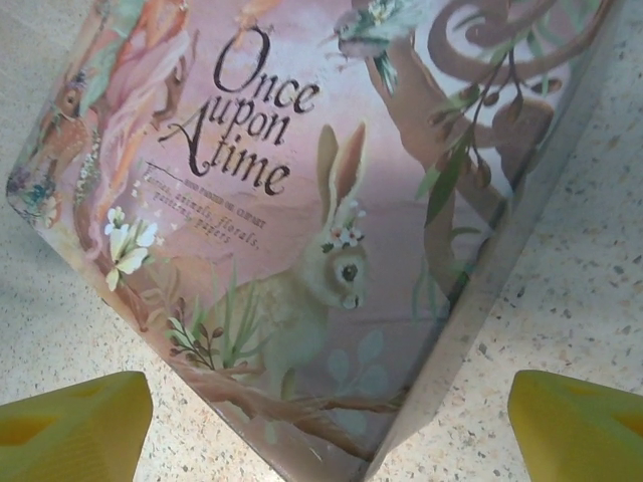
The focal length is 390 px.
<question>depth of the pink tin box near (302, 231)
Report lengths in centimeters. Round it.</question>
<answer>12 cm</answer>
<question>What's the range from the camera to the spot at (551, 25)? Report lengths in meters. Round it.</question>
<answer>0.09 m</answer>
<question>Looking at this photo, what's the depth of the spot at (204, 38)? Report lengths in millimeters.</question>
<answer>161 mm</answer>
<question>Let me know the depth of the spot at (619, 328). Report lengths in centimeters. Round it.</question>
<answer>14 cm</answer>
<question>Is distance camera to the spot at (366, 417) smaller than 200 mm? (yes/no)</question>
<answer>yes</answer>
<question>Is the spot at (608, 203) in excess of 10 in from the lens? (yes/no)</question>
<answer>no</answer>
